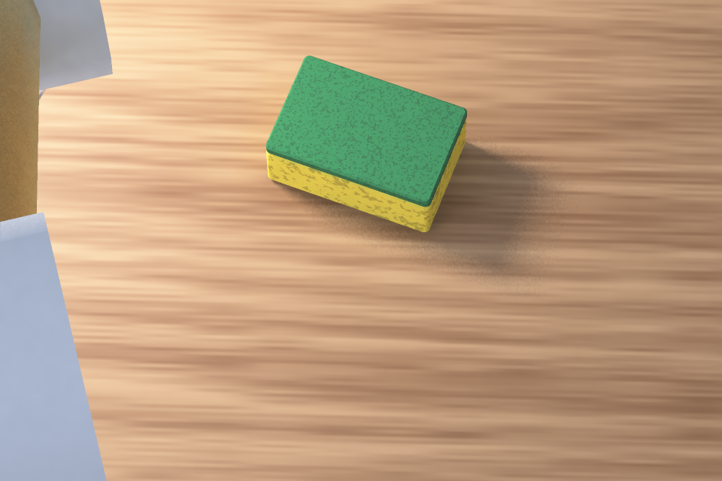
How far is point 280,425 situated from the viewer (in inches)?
55.91

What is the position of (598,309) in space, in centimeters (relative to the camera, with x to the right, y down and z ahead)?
(11.9, 3.4, 144.6)

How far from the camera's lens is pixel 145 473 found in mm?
1410

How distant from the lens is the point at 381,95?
1.46 meters

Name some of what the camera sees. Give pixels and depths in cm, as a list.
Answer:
- sponge (366, 143): 144.4 cm

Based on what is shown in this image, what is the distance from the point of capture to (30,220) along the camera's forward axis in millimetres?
767

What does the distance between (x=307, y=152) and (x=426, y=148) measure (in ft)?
0.19

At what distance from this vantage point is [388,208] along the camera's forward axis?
1452 mm

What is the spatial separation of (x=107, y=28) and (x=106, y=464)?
9.54 inches

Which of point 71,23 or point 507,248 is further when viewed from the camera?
point 507,248

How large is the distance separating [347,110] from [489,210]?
0.292 feet

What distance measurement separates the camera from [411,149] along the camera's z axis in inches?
56.79

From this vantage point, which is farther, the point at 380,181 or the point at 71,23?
the point at 380,181

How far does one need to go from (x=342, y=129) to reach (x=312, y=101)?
0.02m

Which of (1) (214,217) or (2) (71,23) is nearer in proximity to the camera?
(2) (71,23)

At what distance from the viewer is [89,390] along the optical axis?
56.22 inches

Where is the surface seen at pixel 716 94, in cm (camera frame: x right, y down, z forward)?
(18.4, -7.6, 149.7)

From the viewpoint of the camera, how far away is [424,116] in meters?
1.45
